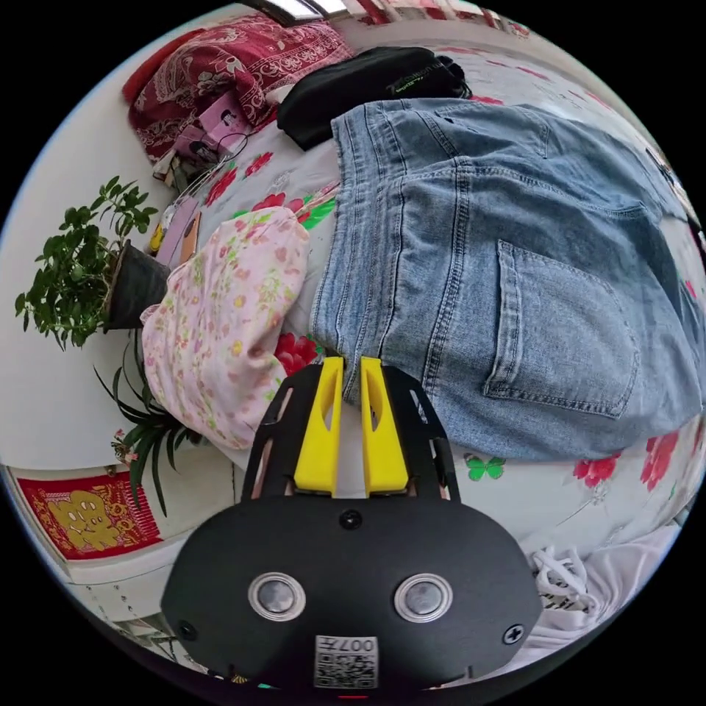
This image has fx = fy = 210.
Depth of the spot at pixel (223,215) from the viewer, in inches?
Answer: 11.5
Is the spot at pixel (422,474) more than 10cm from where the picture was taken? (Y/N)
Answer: N
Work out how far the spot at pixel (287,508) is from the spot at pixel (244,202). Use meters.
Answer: 0.433
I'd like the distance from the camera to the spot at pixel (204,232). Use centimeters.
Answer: 31.1
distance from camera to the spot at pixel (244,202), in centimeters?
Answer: 27.6
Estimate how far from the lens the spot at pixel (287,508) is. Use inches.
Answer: 1.9
